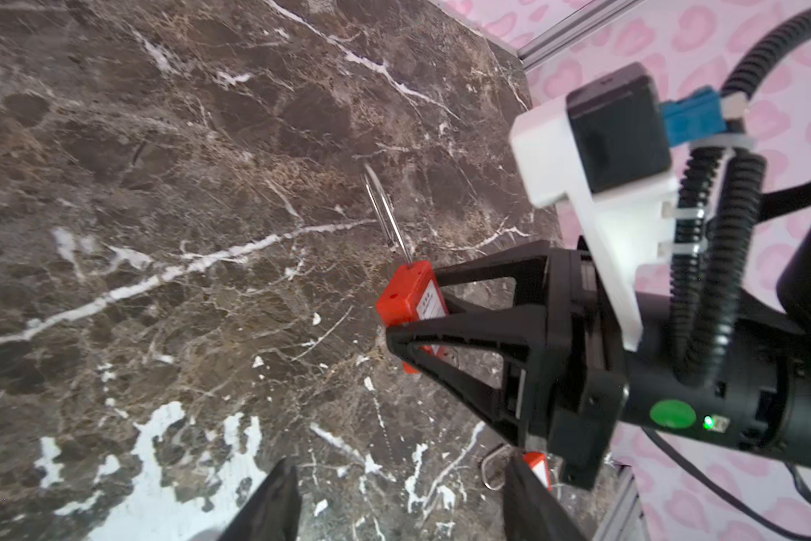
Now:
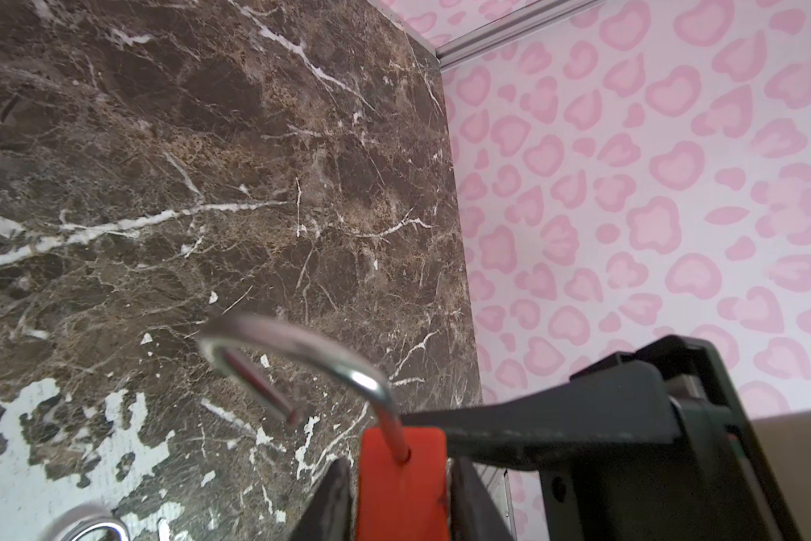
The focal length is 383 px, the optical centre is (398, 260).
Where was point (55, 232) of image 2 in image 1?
[177, 262]
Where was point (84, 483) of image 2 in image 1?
[208, 507]
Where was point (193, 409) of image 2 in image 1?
[303, 434]
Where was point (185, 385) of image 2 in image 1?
[294, 409]
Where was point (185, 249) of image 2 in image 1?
[288, 272]
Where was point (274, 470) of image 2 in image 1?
[385, 501]
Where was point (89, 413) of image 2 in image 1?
[210, 436]
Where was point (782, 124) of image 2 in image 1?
out of view
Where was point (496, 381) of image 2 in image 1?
hidden
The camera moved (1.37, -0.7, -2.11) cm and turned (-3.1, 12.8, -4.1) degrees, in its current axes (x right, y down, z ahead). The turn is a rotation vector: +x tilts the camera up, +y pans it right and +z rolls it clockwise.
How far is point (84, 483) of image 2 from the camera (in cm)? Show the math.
Match in image 1: (208, 507)
Lens distortion: small, but non-square pixels can throw off triangulation
Estimated depth ~ 21.5 cm
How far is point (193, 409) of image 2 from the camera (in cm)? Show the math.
Match in image 1: (303, 434)
Lens distortion: small, but non-square pixels can throw off triangulation
Estimated depth ~ 27.0 cm
